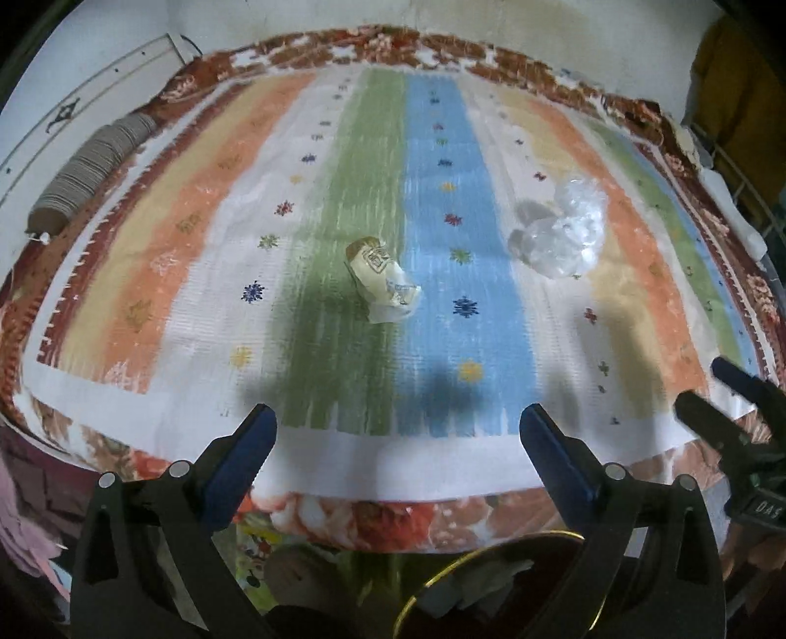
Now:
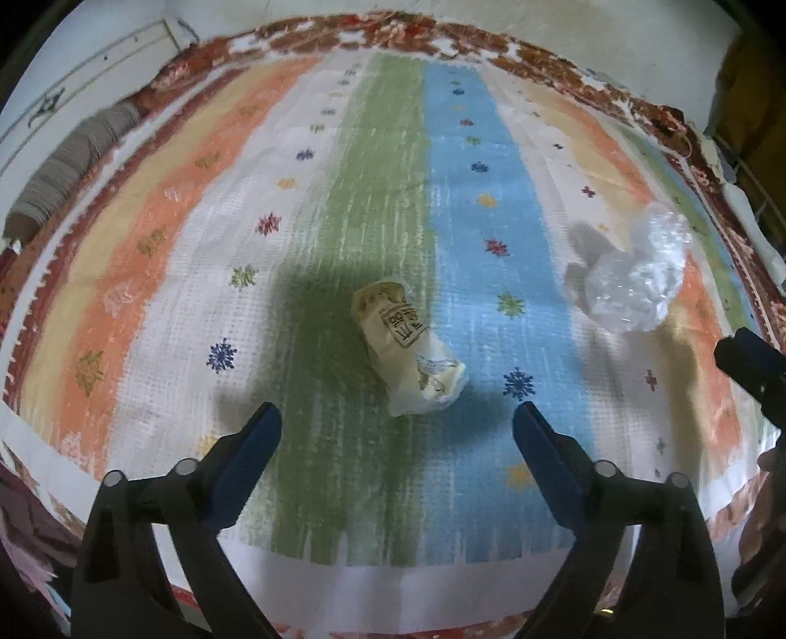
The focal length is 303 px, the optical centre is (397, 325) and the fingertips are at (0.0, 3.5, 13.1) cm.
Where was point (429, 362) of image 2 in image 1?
[396, 286]
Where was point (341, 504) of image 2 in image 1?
[335, 382]
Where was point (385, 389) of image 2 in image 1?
[367, 306]
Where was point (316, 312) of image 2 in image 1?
[321, 262]
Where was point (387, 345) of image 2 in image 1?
[366, 273]
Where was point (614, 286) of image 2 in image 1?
[541, 238]
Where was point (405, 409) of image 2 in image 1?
[380, 318]
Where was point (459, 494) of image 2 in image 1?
[422, 382]
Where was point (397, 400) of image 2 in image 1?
[374, 311]
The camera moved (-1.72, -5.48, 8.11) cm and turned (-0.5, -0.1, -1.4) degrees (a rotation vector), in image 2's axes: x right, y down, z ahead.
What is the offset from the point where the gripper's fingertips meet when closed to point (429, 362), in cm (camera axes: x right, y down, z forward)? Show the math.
In image 1: (396, 286)
Lens distortion: small
Without the rotation = (396, 286) rotated by (0.5, 0.1, 1.4) degrees = (398, 283)
Shift in y = 283 − 362 = -79 px
Pixels from centre = 283 − 325 = -42 px
Depth = (focal length × move down − pixels from centre × move ahead) / shift = (303 × (-5.48) − (-42) × 8.11) / (-79) = (-1660.44 − (-340.62)) / (-79) = -1319.82 / (-79) = 16.7 cm
Right of the camera = (x − centre x) × depth / focal length = (429 − 397) × 16.7 / 303 = 1.8 cm
Down from the camera = (y − centre y) × depth / focal length = (362 − 325) × 16.7 / 303 = 2.0 cm
Offset = (right, down, depth) − fingertips = (1.8, 2.0, 16.7) − (0.0, 3.5, 13.1) = (1.8, -1.5, 3.6) cm
Between the fingers? no
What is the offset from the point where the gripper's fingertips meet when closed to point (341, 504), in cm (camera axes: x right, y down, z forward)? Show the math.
In image 1: (335, 382)
Lens distortion: too large to triangulate
Estimated depth ≈ 14.0 cm
Right of the camera ≈ -3.0 cm
Down from the camera ≈ 9.6 cm
Offset = (right, down, depth) − fingertips = (-3.0, 9.6, 14.0) − (0.0, 3.5, 13.1) = (-3.0, 6.1, 0.9) cm
Between the fingers? no
